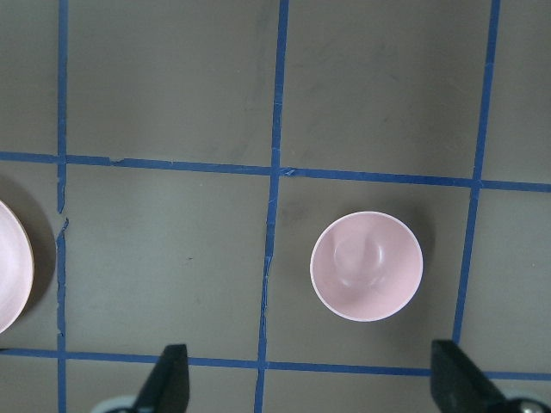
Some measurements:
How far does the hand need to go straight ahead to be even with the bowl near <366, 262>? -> 313 mm
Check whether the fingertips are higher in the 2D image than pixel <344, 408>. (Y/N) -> Y
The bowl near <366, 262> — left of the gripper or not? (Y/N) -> N
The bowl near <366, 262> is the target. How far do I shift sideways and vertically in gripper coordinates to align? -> right: 91 mm / down: 40 mm
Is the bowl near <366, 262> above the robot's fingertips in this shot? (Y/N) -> Y
